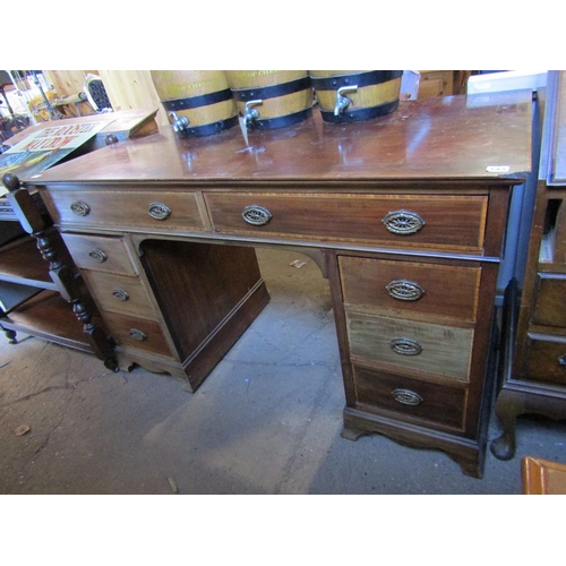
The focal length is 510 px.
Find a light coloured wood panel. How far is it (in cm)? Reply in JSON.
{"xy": [426, 335], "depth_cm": 121.7}
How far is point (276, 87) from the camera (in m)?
1.367
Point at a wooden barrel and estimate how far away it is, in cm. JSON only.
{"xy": [356, 94], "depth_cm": 129.3}
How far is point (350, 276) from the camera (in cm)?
121.5
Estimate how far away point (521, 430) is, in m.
1.475
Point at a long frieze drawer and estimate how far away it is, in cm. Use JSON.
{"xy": [354, 217], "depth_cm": 111.4}
